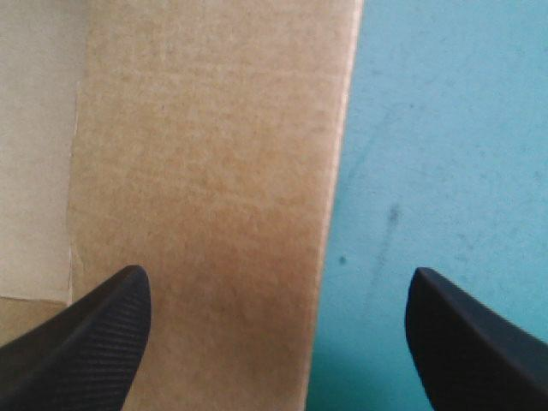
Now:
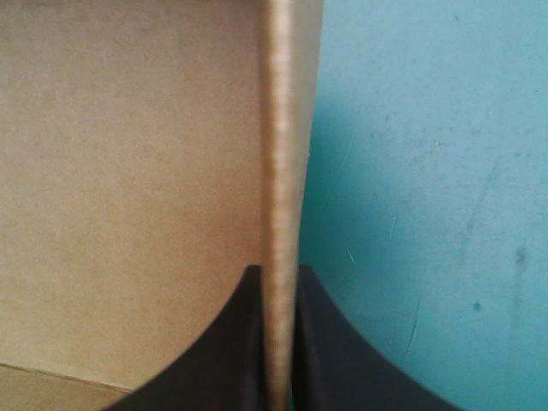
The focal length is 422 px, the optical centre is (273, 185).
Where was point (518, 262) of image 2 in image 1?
[389, 217]
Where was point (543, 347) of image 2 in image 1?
[396, 303]
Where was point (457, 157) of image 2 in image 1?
[353, 97]
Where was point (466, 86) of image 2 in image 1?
[376, 19]
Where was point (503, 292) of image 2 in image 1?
[369, 245]
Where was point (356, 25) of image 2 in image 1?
out of view
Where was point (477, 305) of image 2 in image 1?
[343, 256]
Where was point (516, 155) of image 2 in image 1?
[410, 106]
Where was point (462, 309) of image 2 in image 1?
[328, 259]
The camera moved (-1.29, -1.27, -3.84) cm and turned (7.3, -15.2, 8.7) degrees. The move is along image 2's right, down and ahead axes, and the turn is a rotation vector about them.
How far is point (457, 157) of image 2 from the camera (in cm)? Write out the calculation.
Same point in image 1: (353, 97)
Lens distortion: small
Without the rotation = (353, 97) rotated by (-7.3, 15.2, -8.7) degrees = (463, 126)
Shift in y = 126 - 157 = -31 px
Pixels from centre = 126 - 185 = -59 px
Depth = (focal length * move down - pixels from centre * move ahead) / shift = (422 * (-1.27) - (-59) * (-3.84)) / (-31) = (-535.94 - 226.56) / (-31) = -762.5 / (-31) = 24.6 cm
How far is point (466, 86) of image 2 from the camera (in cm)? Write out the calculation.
Same point in image 1: (376, 19)
Lens distortion: small
Without the rotation = (376, 19) rotated by (-7.3, 15.2, -8.7) degrees = (473, 43)
Shift in y = 43 - 86 = -43 px
Pixels from centre = 43 - 185 = -142 px
Depth = (focal length * move down - pixels from centre * move ahead) / shift = (422 * (-1.27) - (-142) * (-3.84)) / (-43) = (-535.94 - 545.28) / (-43) = -1081.22 / (-43) = 25.1 cm
